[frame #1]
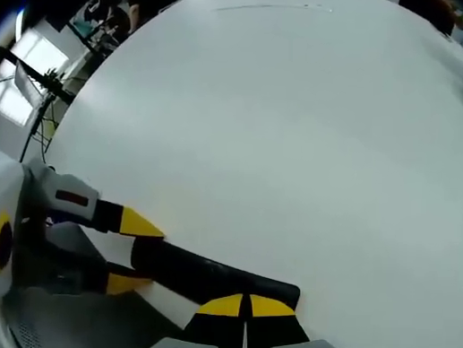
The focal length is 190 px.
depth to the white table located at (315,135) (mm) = 156
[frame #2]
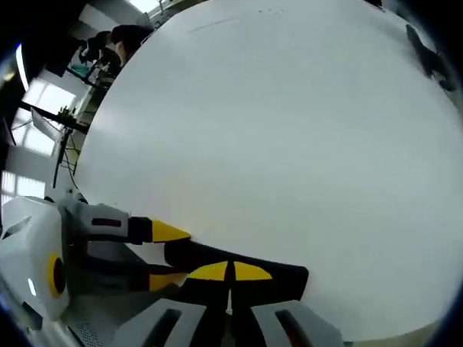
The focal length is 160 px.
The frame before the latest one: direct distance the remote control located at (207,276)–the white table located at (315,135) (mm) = 150
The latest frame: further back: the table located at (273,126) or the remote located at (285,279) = table
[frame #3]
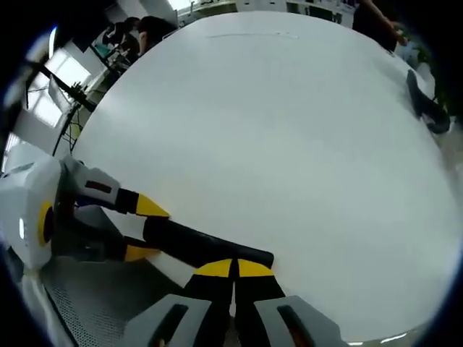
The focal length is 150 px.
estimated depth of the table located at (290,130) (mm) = 165
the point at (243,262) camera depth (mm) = 99
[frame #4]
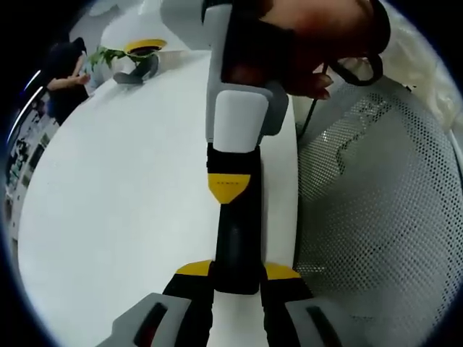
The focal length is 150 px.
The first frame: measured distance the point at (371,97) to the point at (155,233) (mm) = 259
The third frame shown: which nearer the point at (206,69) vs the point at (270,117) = point at (270,117)
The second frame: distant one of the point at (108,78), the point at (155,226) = point at (108,78)
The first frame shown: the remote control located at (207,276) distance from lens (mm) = 129
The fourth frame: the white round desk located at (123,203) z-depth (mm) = 149
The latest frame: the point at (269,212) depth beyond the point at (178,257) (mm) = 24
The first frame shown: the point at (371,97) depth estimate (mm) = 153
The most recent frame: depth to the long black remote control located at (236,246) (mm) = 122
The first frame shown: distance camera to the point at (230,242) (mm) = 143
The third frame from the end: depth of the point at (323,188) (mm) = 129
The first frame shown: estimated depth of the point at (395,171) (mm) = 121
